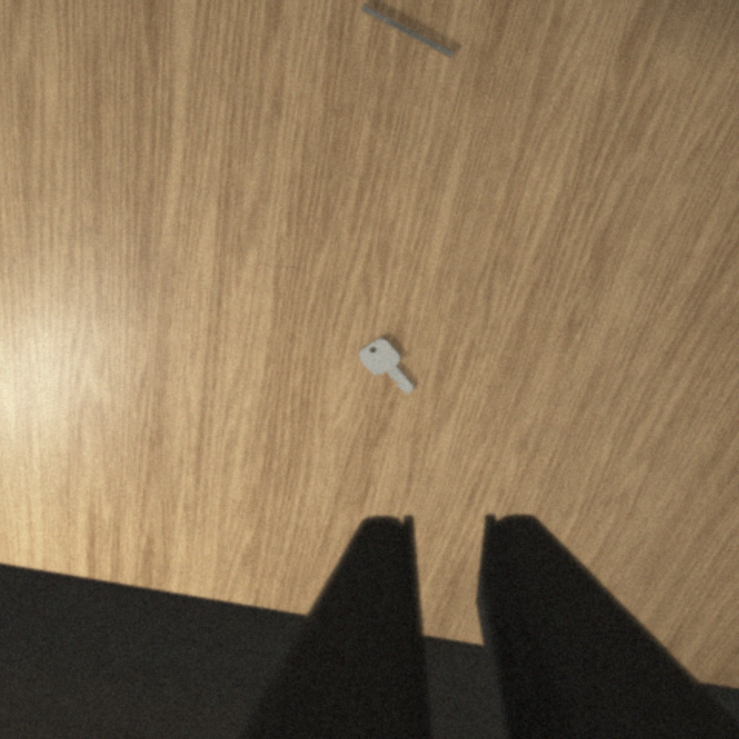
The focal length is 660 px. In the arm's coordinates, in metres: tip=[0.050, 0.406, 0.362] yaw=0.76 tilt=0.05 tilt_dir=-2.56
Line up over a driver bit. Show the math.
Driver bit: pixel (407, 31)
Going straight down, the gripper lands at: (412, 133)
Offset right in the image ≈ -0.005 m
Offset up in the image ≈ 0.046 m
Image right, in the arm's axes = (cos(yaw), sin(yaw)) = (cos(0.76), sin(0.76)) = (0.725, 0.689)
Image up, in the arm's axes = (-sin(yaw), cos(yaw)) = (-0.689, 0.725)
Move = offset right × image right + offset up × image up = -0.005 × (0.725, 0.689) + 0.046 × (-0.689, 0.725) = (-0.035, 0.030) m
Target = tip + move = (0.050, 0.406) + (-0.035, 0.030) = (0.015, 0.436) m
Distance to move = √((-0.035)² + 0.030²) = 0.046 m
Already lined up (within 0.02 m)? 0.046 ≥ 0.02, so no
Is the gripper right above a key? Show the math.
Key: pixel (385, 362)
Going straight down, the gripper lands at: (412, 133)
Offset right in the image ≈ -0.013 m
Offset up in the image ≈ -0.133 m
Image right, in the arm's axes = (cos(yaw), sin(yaw)) = (cos(0.76), sin(0.76)) = (0.725, 0.689)
Image up, in the arm's axes = (-sin(yaw), cos(yaw)) = (-0.689, 0.725)
Move = offset right × image right + offset up × image up = -0.013 × (0.725, 0.689) + (-0.133) × (-0.689, 0.725) = (0.082, -0.105) m
Target = tip + move = (0.050, 0.406) + (0.082, -0.105) = (0.132, 0.301) m
Distance to move = √(0.082² + (-0.105)²) = 0.133 m
Lined up (within 0.02 m)? 0.133 ≥ 0.02, so no
